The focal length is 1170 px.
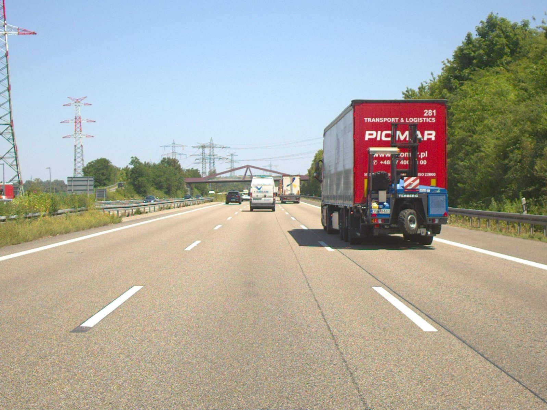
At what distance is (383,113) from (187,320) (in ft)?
58.9

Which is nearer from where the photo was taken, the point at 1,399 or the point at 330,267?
the point at 1,399

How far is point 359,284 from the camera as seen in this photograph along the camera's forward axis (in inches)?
760

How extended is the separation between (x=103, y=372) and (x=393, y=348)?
3.03 m

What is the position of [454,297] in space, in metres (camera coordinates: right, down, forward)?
(2.62, 1.33, 16.91)

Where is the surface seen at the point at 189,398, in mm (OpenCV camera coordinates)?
(-619, 1414, 8597)

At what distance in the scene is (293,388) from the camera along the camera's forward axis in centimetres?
910

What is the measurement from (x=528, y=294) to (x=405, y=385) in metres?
8.59

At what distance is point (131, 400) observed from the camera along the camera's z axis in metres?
8.54

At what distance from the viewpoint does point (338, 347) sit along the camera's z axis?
1132 centimetres

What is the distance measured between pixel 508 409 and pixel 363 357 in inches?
103

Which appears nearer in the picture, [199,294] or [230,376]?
[230,376]

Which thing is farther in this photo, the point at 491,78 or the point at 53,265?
the point at 491,78

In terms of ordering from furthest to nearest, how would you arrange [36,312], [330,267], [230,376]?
[330,267] > [36,312] > [230,376]

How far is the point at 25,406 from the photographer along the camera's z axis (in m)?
8.23

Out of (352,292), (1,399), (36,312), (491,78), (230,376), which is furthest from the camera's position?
(491,78)

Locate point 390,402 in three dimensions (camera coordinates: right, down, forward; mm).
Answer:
(846, 1418, 8477)

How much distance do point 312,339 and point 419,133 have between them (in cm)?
1929

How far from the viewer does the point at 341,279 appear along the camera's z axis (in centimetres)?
2023

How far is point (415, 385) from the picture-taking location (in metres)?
9.22

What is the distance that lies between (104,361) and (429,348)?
316 cm

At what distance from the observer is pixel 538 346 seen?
11616mm

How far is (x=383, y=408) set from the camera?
8203mm
